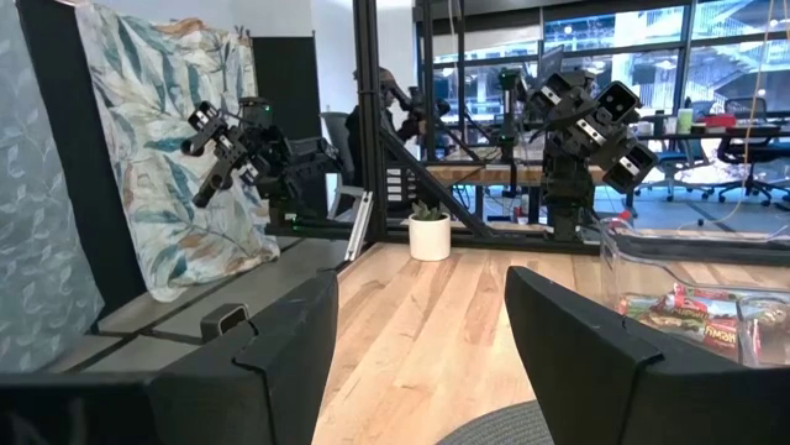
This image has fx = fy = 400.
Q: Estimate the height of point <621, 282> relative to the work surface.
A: 2.1 inches
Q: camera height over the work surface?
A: 10.4 inches
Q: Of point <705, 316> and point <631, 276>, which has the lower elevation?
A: Point <705, 316>
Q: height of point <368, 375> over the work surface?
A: 0.0 inches
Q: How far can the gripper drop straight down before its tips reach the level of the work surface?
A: 8.5 inches
